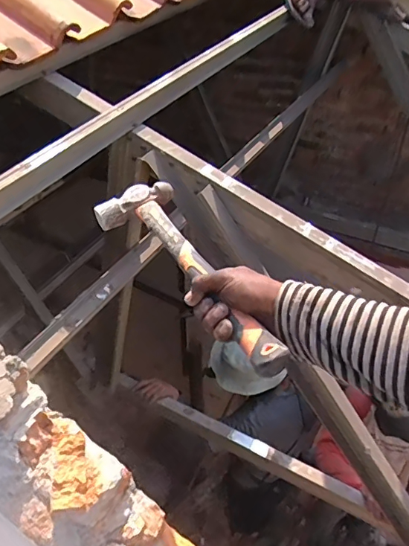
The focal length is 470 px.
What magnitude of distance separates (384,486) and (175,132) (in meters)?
1.652

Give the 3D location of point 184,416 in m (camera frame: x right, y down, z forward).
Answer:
(-0.065, 0.463, 1.522)

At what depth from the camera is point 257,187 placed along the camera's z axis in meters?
2.291

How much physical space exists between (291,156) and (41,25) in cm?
156.1

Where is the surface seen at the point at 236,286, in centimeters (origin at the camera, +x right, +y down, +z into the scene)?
(3.4, 1.4, 49.9)

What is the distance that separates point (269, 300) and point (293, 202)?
1.956 meters

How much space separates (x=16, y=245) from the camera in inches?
96.59

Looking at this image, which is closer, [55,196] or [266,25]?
[266,25]

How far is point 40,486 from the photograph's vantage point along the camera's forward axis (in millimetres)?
581

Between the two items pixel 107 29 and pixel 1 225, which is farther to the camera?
pixel 1 225

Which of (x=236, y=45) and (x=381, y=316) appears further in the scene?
(x=236, y=45)

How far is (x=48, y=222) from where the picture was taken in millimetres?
2496

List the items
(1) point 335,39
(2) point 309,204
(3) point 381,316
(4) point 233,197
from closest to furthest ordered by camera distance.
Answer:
(3) point 381,316
(4) point 233,197
(1) point 335,39
(2) point 309,204

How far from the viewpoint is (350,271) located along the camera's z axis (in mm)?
856

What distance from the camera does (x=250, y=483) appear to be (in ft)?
6.528

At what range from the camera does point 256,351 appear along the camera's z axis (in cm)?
47.3

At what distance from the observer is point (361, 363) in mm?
454

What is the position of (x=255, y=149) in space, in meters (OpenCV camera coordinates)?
(0.156, -0.381, 1.433)

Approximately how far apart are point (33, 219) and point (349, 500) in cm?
195.8

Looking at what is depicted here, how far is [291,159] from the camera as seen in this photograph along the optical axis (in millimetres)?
2295

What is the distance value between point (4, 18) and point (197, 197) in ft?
1.713

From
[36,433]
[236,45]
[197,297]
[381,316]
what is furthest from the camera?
[236,45]
